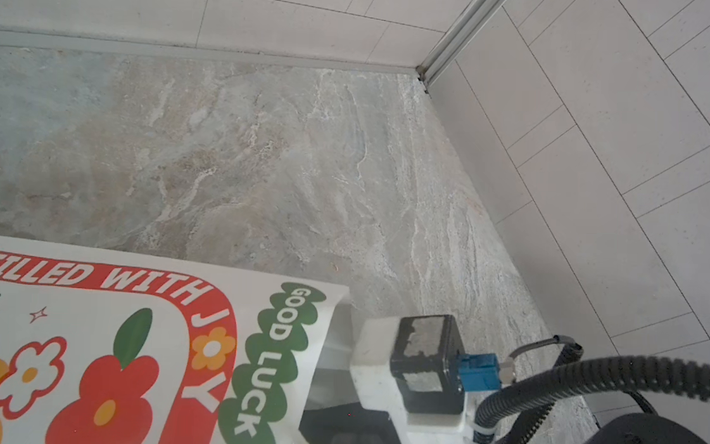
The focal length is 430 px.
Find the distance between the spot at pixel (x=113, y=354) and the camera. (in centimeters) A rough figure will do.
18
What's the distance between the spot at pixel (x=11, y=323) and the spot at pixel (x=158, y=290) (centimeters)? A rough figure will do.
6
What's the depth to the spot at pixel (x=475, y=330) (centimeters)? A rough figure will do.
59
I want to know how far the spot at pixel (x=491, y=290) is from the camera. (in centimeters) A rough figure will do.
65
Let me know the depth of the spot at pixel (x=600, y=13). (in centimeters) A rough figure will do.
62
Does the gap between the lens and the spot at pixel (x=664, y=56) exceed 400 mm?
yes
